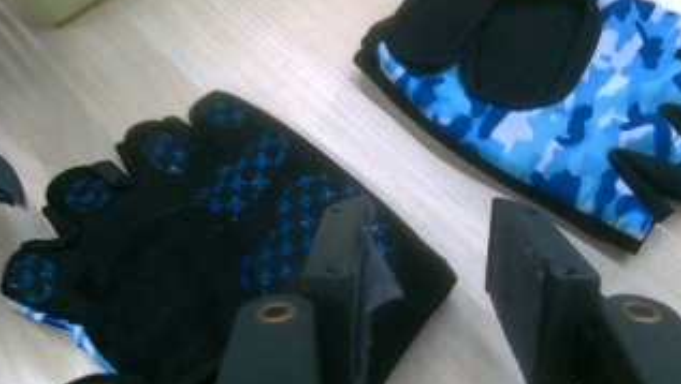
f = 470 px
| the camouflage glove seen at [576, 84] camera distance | 5.6 in |
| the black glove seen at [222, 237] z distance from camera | 5.3 in |
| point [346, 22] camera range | 7.2 in |
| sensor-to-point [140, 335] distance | 4.9 in |
